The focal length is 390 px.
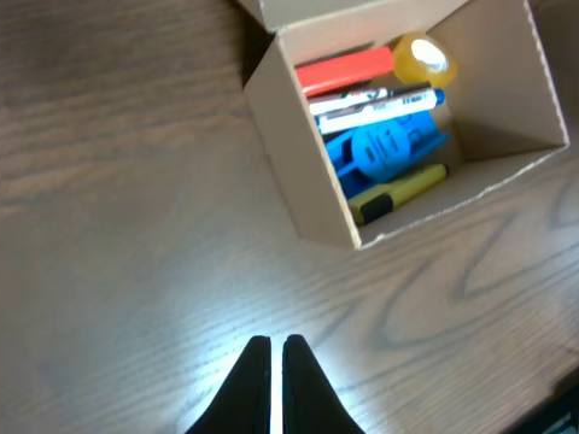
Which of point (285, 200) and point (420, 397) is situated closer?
point (285, 200)

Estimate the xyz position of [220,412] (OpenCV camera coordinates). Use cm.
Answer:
(-1.1, 3.0, 5.9)

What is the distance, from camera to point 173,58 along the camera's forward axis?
0.30m

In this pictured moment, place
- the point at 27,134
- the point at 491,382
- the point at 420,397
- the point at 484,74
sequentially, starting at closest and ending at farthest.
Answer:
the point at 27,134 → the point at 484,74 → the point at 420,397 → the point at 491,382

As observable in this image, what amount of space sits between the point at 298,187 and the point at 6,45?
0.750ft

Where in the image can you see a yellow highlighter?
(398,192)

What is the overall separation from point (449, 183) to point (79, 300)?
30.5 cm

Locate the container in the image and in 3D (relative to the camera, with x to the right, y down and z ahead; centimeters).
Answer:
[300,181], at (0.8, -2.5, 27.7)

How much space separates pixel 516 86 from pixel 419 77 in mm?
74

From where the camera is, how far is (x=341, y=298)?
1.139 feet

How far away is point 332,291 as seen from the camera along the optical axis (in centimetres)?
34.4

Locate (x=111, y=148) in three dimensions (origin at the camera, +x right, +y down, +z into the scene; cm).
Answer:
(-13.3, -5.1, 28.7)

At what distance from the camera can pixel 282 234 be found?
1.080 ft

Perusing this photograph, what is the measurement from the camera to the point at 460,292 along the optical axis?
1.270ft

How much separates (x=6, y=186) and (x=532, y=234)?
47.8cm

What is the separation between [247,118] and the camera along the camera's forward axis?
1.051ft

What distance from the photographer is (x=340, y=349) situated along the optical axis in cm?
34.7

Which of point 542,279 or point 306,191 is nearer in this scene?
point 306,191

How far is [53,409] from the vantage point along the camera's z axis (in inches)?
10.84
